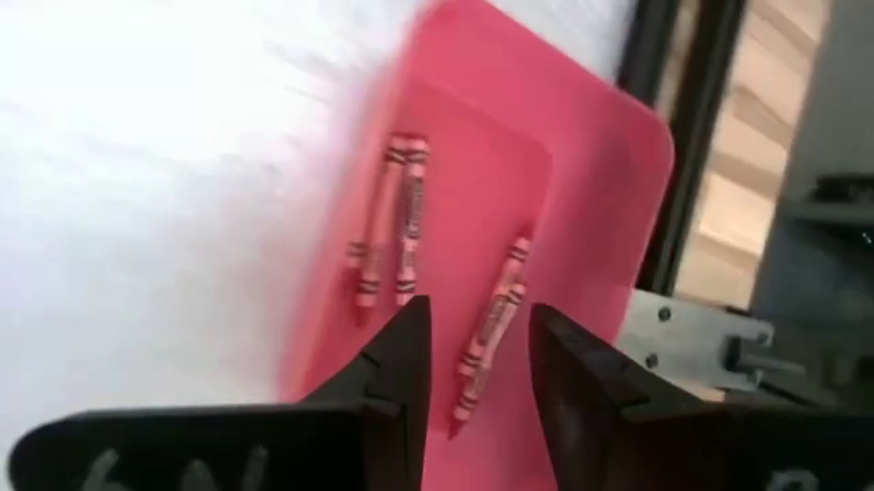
remaining gripper advance to the pink-red crayon @ 516,254 ... 119 mm
the pink-red crayon @ 516,254 horizontal side vs hand ... right
